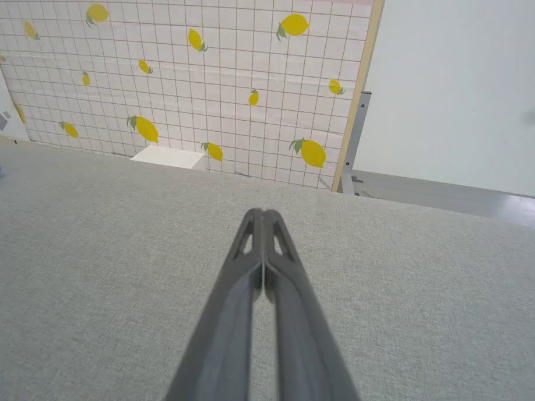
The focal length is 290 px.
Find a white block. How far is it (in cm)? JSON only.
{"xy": [191, 158], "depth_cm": 99.5}
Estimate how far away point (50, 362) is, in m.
0.207
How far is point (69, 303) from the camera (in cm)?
24.6
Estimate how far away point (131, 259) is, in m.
0.290
